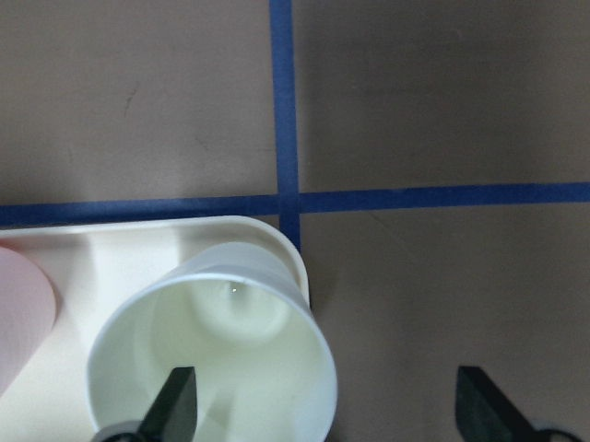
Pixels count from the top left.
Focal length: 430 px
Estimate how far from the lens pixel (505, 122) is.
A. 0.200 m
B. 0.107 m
A.
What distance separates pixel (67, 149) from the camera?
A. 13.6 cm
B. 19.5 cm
B.
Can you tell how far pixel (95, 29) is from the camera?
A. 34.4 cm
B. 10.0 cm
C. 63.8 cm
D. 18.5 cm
D.
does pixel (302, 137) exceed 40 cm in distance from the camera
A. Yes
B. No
B.
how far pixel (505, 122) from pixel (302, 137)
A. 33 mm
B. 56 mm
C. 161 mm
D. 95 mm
D.
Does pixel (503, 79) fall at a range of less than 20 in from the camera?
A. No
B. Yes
B.
